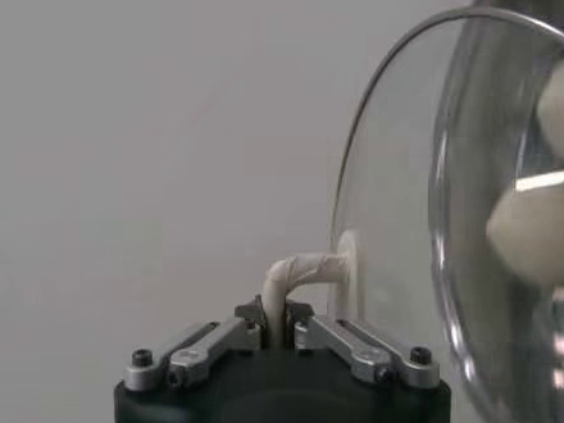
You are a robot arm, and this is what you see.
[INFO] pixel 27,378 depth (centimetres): 51
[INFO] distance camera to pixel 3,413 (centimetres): 51
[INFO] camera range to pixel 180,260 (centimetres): 56
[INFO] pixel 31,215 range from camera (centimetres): 54
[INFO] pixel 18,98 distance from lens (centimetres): 55
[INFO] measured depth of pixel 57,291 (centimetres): 53
